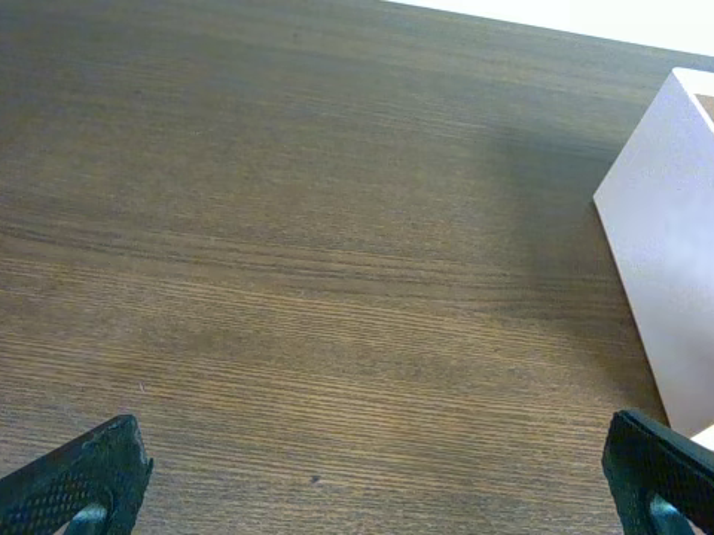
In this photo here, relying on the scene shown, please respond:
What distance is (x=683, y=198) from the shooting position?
0.247 meters

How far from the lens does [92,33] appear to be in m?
0.428

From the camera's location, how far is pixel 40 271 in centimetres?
26.5

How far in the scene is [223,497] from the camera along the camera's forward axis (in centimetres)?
20.2

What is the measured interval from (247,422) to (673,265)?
0.761ft

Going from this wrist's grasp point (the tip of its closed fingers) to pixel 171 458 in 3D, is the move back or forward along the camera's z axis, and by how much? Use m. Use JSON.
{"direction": "forward", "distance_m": 0.115}

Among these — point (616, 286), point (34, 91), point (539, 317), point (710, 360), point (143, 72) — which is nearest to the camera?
point (710, 360)

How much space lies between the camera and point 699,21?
20.89 inches

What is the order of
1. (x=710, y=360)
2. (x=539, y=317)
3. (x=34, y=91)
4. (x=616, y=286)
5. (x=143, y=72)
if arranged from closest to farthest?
1. (x=710, y=360)
2. (x=539, y=317)
3. (x=616, y=286)
4. (x=34, y=91)
5. (x=143, y=72)

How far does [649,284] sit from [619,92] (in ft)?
0.939

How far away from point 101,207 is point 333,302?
155 millimetres

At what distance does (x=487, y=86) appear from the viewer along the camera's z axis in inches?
17.44

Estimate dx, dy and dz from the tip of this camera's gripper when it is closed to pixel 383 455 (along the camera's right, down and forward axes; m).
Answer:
(0.008, 0.052, 0.123)

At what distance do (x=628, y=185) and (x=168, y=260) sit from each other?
0.287 meters

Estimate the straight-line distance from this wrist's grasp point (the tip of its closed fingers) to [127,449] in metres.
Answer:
0.047

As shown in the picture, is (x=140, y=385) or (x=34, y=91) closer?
(x=140, y=385)

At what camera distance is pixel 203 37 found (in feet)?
1.456

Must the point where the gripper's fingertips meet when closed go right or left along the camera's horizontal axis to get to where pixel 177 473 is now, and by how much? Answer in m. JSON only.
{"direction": "left", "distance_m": 0.079}

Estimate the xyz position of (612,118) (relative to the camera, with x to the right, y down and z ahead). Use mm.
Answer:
(236, -138, 432)

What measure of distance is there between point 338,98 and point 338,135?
0.172 ft

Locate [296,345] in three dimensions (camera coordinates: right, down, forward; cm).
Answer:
(-3.1, 4.0, 25.1)

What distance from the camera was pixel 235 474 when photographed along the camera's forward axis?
20.8 cm

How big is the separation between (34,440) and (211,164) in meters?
0.194

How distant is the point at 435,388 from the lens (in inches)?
9.53

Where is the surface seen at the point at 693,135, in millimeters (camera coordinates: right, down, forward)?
(178, -70, 244)

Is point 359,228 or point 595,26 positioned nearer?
point 359,228

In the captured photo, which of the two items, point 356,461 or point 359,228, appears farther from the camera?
point 359,228
